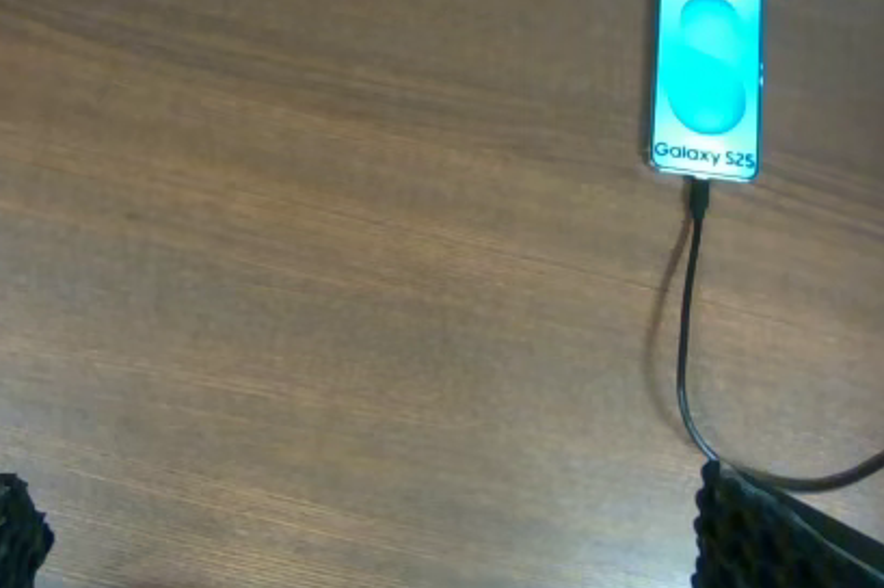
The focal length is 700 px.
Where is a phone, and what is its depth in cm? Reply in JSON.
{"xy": [707, 81], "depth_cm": 43.9}
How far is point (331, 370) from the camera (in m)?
0.397
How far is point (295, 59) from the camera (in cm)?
42.1
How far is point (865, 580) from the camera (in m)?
0.067
